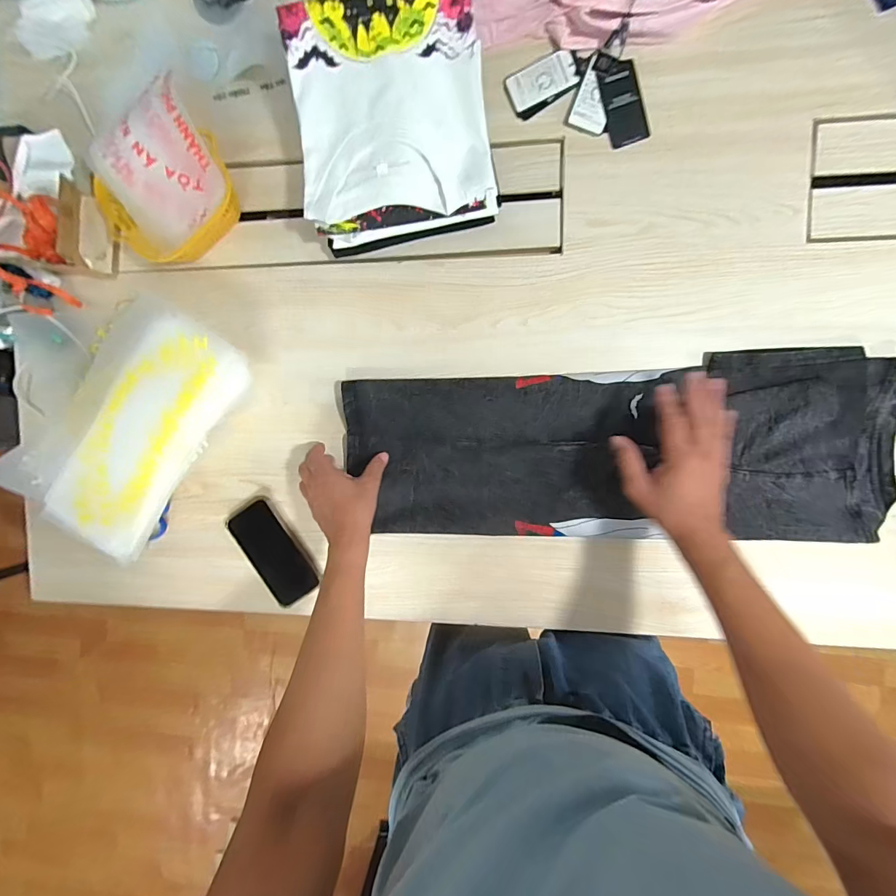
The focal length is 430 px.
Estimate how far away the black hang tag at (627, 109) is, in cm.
55.8
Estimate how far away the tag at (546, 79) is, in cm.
56.8
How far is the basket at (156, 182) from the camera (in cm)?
60.3
